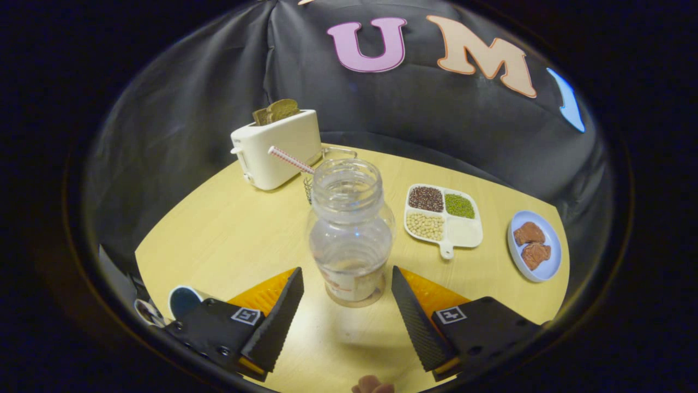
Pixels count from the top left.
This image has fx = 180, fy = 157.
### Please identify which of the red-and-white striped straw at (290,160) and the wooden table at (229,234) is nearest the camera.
the red-and-white striped straw

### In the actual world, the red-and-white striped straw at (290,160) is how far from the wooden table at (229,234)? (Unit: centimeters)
23.2 centimeters

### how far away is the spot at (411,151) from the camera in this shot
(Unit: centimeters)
58.4 centimeters

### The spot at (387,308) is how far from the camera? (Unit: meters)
0.197 meters

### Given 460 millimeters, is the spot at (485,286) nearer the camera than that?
yes

